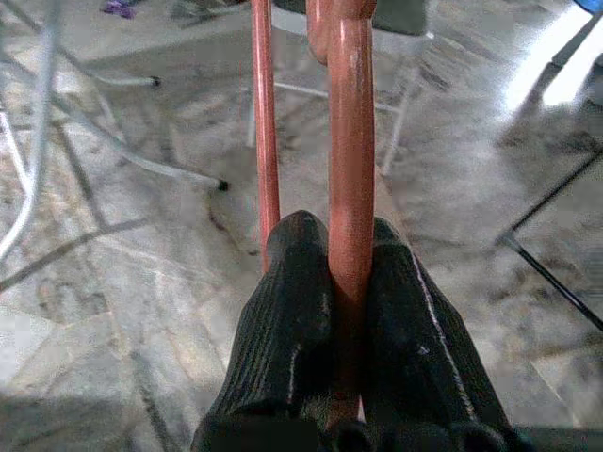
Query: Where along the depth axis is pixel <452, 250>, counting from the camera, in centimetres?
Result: about 103.6 centimetres
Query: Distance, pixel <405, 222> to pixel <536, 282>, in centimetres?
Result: about 37.8 centimetres
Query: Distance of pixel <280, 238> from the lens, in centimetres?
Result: about 7.8 centimetres
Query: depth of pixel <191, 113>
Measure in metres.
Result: about 1.194 metres
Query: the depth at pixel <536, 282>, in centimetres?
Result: about 101.2 centimetres
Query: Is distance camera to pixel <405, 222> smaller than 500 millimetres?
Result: no
